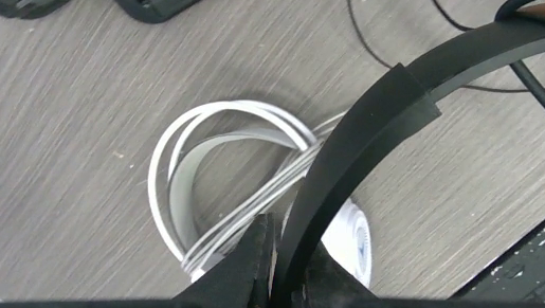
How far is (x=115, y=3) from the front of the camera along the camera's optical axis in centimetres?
43.1

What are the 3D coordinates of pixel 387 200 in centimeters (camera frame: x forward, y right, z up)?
(42.4, 10.8, -4.4)

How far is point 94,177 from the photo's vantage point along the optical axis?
47.5 cm

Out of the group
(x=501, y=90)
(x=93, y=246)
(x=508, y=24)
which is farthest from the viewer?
(x=93, y=246)

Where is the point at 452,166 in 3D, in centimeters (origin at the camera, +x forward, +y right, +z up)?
(40.6, 16.2, -1.2)

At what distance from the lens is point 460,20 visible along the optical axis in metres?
0.379

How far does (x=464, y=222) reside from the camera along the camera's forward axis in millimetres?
415

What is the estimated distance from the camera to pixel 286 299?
9.2cm

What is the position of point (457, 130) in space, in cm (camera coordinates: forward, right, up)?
(39.8, 16.4, 2.0)

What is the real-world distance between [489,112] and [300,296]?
0.358m

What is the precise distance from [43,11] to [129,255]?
0.252 metres

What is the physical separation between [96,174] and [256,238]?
405 millimetres

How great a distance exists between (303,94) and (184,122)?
0.356 ft

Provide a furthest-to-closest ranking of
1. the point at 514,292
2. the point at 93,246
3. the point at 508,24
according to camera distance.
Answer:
the point at 93,246 > the point at 514,292 > the point at 508,24

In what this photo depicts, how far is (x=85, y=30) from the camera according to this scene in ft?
1.448

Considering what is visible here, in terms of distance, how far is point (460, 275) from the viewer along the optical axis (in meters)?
0.426

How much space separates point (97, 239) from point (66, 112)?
0.449 feet

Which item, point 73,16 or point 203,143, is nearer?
point 203,143

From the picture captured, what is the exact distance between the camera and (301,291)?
9.0 centimetres

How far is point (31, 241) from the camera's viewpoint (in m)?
0.507

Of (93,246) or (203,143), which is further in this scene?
(93,246)

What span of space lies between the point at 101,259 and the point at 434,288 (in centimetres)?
34.8

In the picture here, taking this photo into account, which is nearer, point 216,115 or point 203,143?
point 203,143
